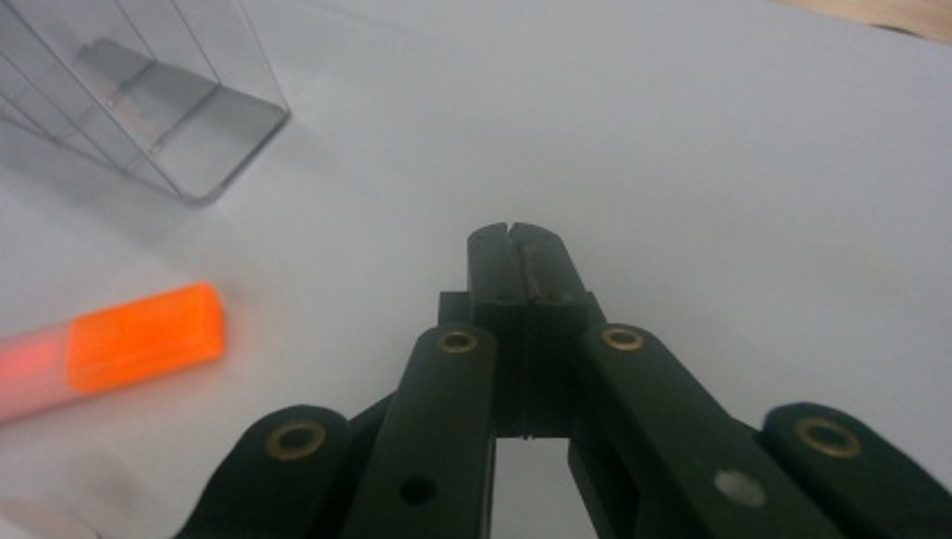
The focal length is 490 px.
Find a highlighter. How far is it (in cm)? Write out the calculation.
Location: (133, 342)
Opposite edges: (96, 313), (117, 386)
Size in the image = sqrt((117 - 96)^2 + (386 - 313)^2) = 76 px
True size ≈ 2.3 cm
Distance from the camera = focal length * true size / size in the image = 490 * 2.3 / 76 = 14.8 cm
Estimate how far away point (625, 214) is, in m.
0.178
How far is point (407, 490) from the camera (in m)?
0.051
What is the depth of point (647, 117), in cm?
20.3
